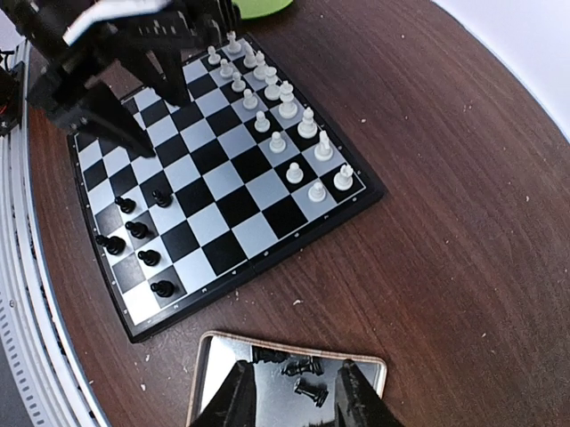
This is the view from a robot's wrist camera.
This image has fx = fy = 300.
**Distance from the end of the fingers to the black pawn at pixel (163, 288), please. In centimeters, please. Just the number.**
19

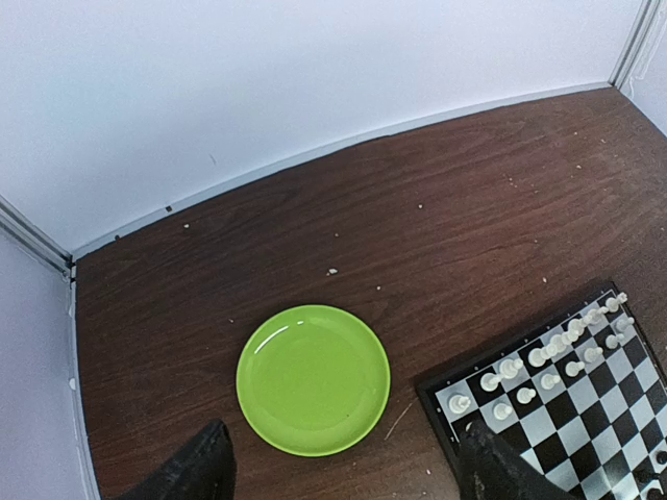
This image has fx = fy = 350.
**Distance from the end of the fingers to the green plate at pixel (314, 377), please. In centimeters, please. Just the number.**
25

